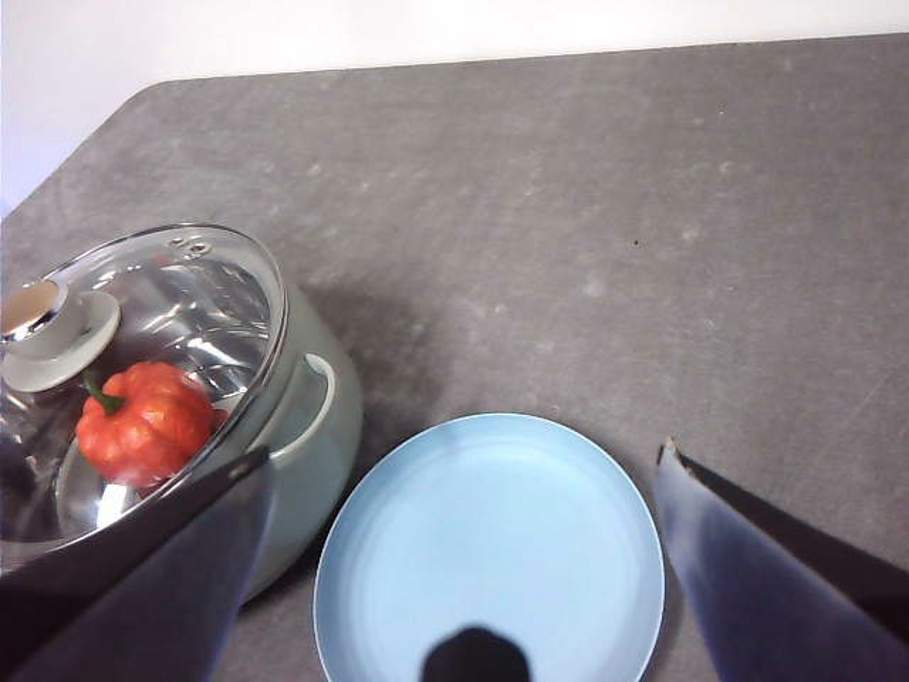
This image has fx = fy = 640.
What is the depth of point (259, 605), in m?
0.408
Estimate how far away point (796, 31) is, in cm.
61.7
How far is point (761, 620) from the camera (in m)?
0.095
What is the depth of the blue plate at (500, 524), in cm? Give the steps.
Real size ≈ 12.7 cm
Edges: (489, 415), (489, 630)
Size in the image = 630 − 415 = 215 px
Depth = focal length × real size / size in the image = 640 × 12.7 / 215 = 37.8 cm
